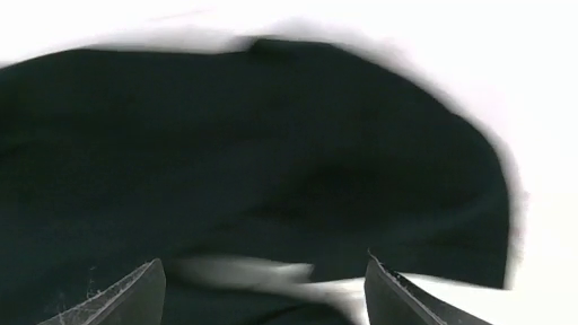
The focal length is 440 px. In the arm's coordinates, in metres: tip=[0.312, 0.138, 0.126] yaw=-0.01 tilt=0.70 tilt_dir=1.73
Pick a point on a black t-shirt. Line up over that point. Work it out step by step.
Black t-shirt: at (192, 166)
Where the gripper would land: (292, 214)
Error right in the picture ≈ -0.058 m
Error up in the picture ≈ 0.028 m
Picture right, in the arm's axes = (cos(yaw), sin(yaw)) = (cos(-0.01), sin(-0.01)) = (1.000, -0.010)
Picture up, in the arm's axes = (-sin(yaw), cos(yaw)) = (0.010, 1.000)
Move = error right · picture right + error up · picture up = -0.058 · (1.000, -0.010) + 0.028 · (0.010, 1.000) = (-0.058, 0.029) m
Target = tip + move = (0.312, 0.138) + (-0.058, 0.029) = (0.254, 0.167) m
Length of the move = √((-0.058)² + 0.029²) = 0.065 m
Lined up before moving (within 0.02 m)? 0.065 ≥ 0.02, so no
